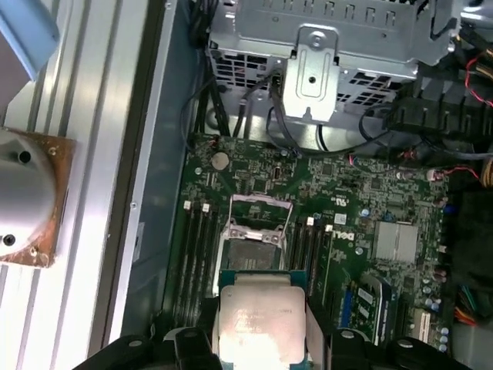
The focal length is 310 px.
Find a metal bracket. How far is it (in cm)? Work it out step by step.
Pixel: (312, 73)
Edge pixels: (306, 121), (318, 28)
Apparent size = √((318 − 306)² + (121 − 28)²) = 94 px
Physical size ≈ 8.5 cm
Depth = focal length × physical size ÷ apparent size = 310 × 8.5 ÷ 94 = 28.0 cm
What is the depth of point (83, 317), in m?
0.36
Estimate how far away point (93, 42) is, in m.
0.39
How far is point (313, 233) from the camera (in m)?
0.34
